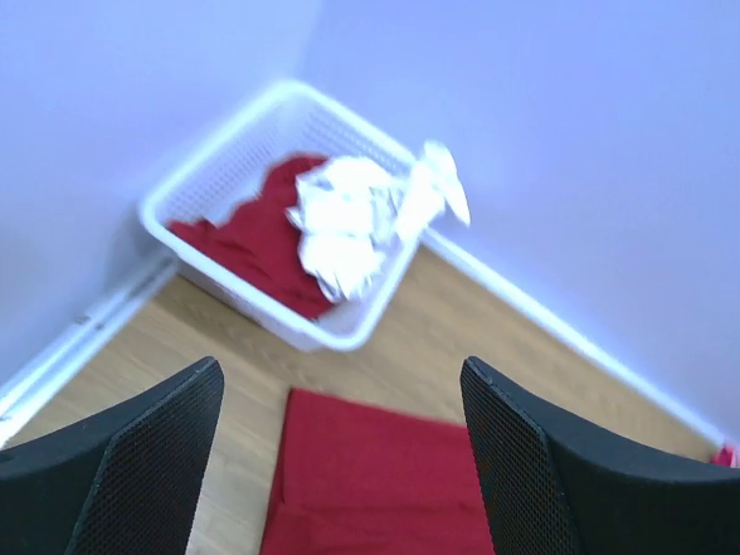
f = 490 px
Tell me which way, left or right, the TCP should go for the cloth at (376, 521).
right

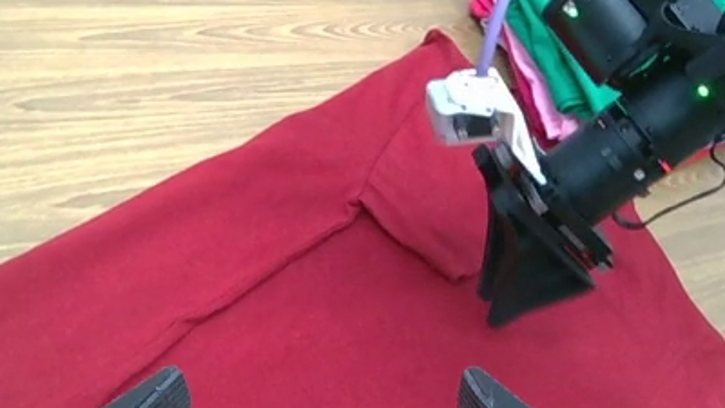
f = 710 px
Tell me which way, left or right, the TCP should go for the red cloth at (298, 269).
left

